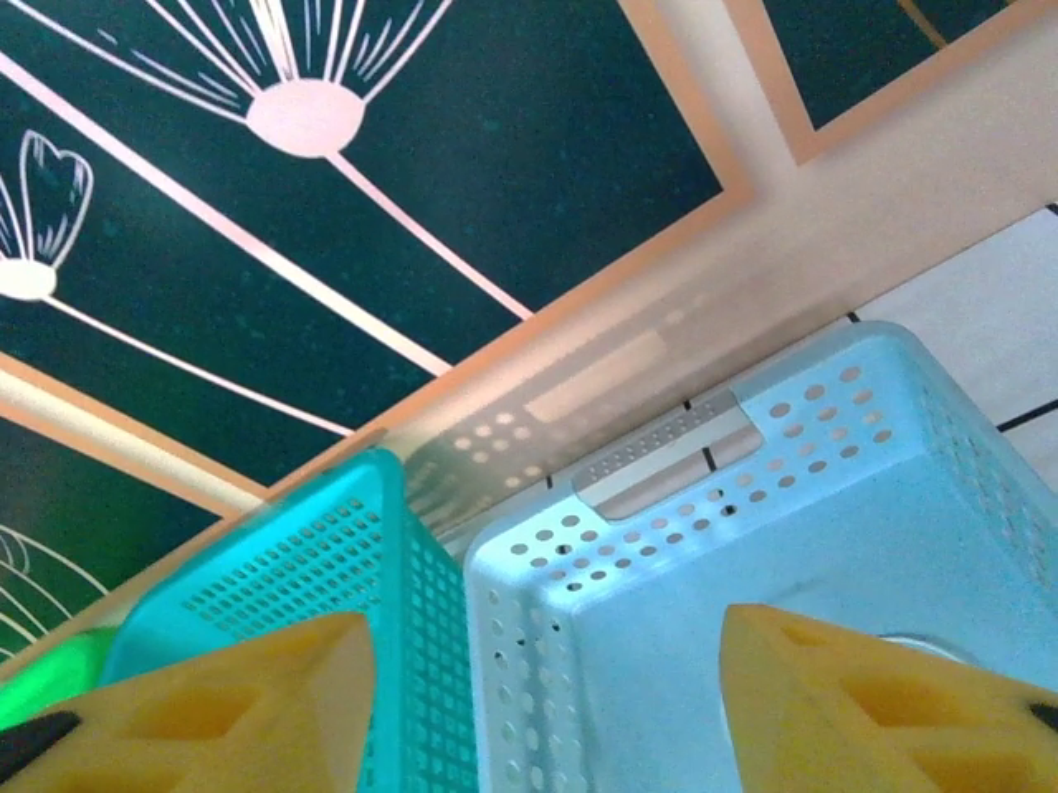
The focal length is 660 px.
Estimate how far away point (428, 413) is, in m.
0.368
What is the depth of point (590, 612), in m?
0.334
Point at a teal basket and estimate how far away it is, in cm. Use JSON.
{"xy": [339, 546], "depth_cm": 39.8}
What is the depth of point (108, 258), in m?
0.277
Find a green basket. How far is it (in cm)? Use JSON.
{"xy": [63, 673], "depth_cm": 48.5}
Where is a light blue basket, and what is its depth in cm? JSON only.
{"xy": [883, 512], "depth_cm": 28.1}
